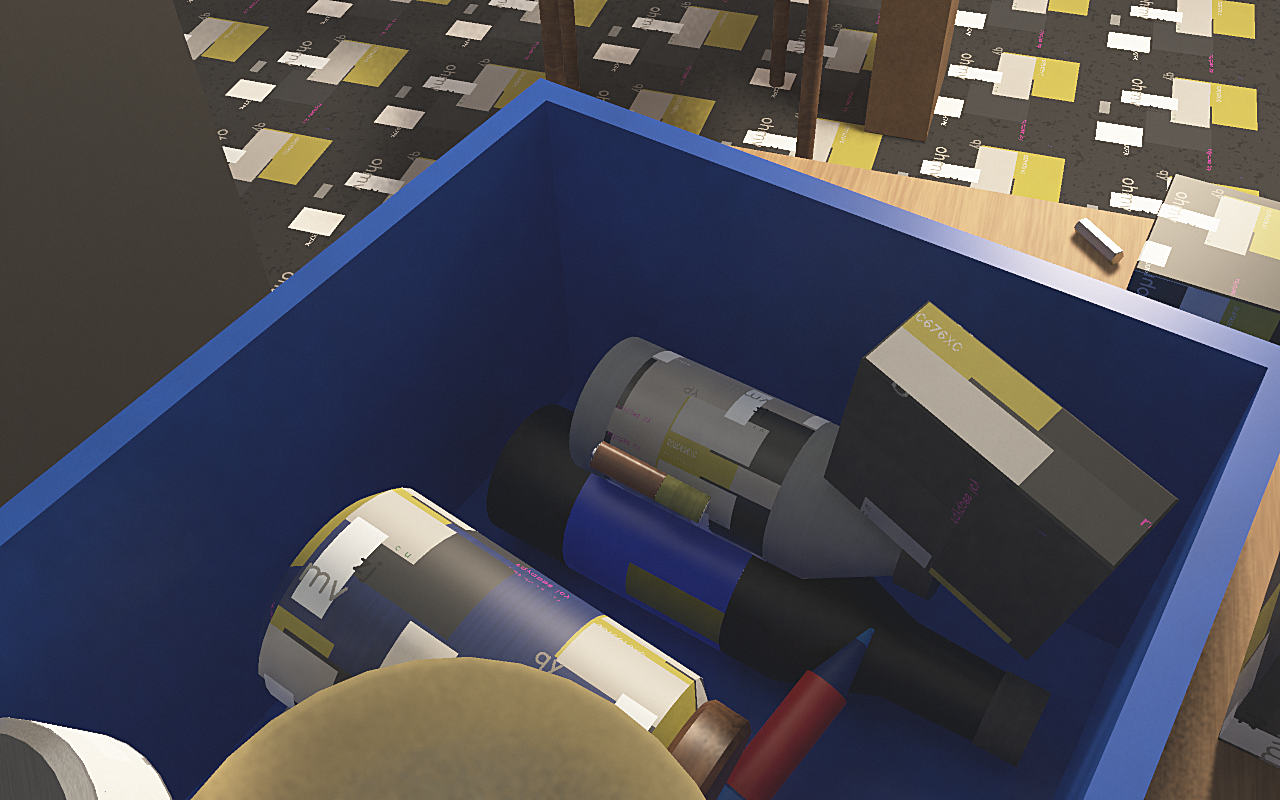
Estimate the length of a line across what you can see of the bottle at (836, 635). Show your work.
Real size: about 23.1 cm
Opposite edges: (502, 452), (1028, 741)
Size in pixels = sqrt((1028 - 502)^2 + (741 - 452)^2) = 600 px
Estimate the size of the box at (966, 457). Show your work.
Real size: about 8.7 cm
Opposite edges: (860, 361), (1103, 580)
Size in pixels = sqrt((1103 - 860)^2 + (580 - 361)^2) = 327 px
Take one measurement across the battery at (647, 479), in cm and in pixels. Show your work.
Real size: about 4.5 cm
Opposite edges: (592, 451), (705, 510)
Size in pixels = sqrt((705 - 592)^2 + (510 - 451)^2) = 127 px
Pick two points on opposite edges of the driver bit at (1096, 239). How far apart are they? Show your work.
Real size: about 3.2 cm
Opposite edges: (1077, 222), (1119, 259)
Size in pixels = sqrt((1119 - 1077)^2 + (259 - 222)^2) = 56 px
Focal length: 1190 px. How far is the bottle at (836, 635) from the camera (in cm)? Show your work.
Depth = focal length * real size / size in pixels = 1190 * 23.1 / 600 = 45.8 cm
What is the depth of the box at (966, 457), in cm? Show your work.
Depth = focal length * real size / size in pixels = 1190 * 8.7 / 327 = 31.7 cm
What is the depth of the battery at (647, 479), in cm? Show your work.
Depth = focal length * real size / size in pixels = 1190 * 4.5 / 127 = 42.2 cm
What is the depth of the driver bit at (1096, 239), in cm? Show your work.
Depth = focal length * real size / size in pixels = 1190 * 3.2 / 56 = 68.0 cm
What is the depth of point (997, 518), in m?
0.34
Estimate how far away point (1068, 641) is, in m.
0.49
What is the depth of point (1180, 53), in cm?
224.5
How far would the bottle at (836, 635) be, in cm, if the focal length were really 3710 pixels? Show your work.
Depth = focal length * real size / size in pixels = 3710 * 23.1 / 600 = 142.8 cm
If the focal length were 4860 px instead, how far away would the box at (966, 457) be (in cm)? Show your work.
Depth = focal length * real size / size in pixels = 4860 * 8.7 / 327 = 129.3 cm
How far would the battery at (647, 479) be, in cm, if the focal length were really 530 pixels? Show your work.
Depth = focal length * real size / size in pixels = 530 * 4.5 / 127 = 18.8 cm
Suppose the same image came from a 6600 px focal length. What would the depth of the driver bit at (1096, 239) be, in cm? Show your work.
Depth = focal length * real size / size in pixels = 6600 * 3.2 / 56 = 377.1 cm
